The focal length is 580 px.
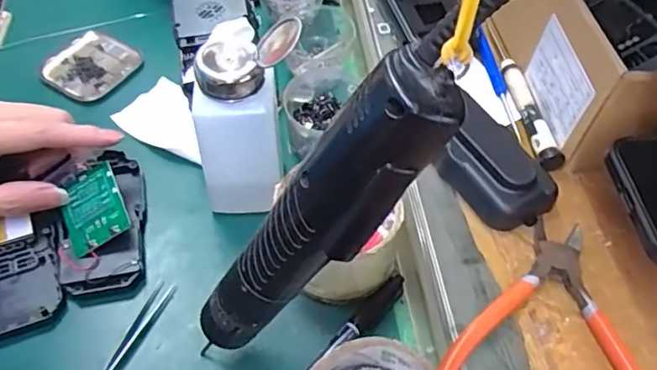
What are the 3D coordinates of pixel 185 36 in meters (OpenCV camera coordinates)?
(-0.104, -0.108, 0.419)

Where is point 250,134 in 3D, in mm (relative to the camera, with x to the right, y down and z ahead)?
(-49, -32, 363)

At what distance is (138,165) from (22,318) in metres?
0.13

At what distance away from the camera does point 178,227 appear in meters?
0.41

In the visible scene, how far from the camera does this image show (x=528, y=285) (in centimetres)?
32.6

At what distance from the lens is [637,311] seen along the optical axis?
33.0 centimetres

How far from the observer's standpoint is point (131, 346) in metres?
0.36

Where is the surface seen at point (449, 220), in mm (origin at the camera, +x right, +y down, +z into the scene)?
(77, 23, 364)

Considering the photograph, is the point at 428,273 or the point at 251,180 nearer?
the point at 428,273

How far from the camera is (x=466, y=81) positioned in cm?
41.4

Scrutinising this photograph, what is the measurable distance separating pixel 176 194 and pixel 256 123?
0.11 metres

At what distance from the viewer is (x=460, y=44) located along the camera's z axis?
188 millimetres

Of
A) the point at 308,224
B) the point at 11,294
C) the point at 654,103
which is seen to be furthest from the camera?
the point at 11,294

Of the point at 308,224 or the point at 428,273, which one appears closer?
the point at 308,224

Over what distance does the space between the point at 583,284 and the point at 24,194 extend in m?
0.35

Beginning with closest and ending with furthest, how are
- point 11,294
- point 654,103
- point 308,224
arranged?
point 308,224, point 654,103, point 11,294

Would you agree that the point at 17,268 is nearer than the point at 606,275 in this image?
No

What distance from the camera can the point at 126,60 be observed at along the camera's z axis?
19.78 inches

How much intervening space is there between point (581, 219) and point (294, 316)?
0.633ft

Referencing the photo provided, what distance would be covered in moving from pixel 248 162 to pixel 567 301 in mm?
214

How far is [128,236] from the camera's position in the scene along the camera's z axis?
39.0 centimetres

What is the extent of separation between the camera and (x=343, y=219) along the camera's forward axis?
23.0 centimetres

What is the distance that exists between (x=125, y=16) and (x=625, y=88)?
0.42 m
